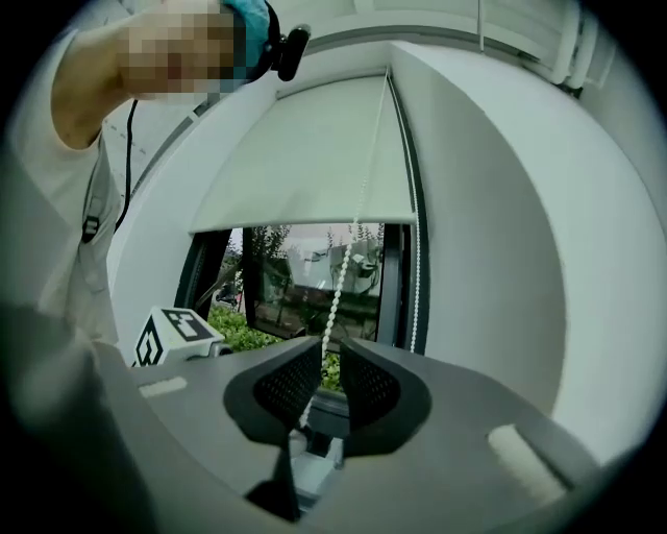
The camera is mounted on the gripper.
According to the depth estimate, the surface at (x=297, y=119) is 505 millimeters from the camera.
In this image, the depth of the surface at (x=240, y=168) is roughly 474 millimeters.
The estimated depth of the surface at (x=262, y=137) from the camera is 521 millimeters.
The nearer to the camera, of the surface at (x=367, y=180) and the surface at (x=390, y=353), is the surface at (x=390, y=353).
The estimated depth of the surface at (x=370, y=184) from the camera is 329 millimeters.
